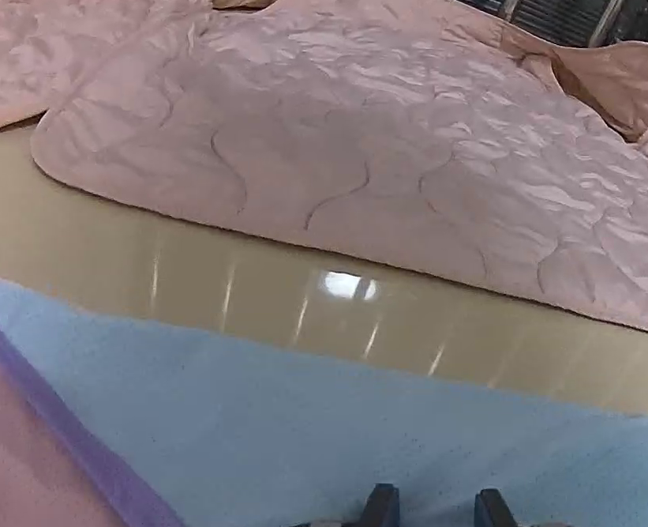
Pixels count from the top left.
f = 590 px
Where along the depth axis is pixel (326, 334), counting from the camera? Tell me briefly.
=> Maybe 22.3 cm.
distance camera pixel (548, 303)
Tell me briefly.
=> Roughly 27.6 cm from the viewpoint.
What depth would a depth sensor at the camera report for pixel (16, 413)? Tell me briefly.
=> I'd say 16.4 cm.
What is the Euclidean distance between pixel (548, 303) and pixel (16, 413)? Tell me briefly.
=> My estimate is 23.8 cm.
How far is pixel (398, 193) from where the picture was taken? Tell me briefly.
=> It's roughly 31.7 cm from the lens.
Range to pixel (286, 361)? Tell me briefly.
=> Roughly 20.2 cm.
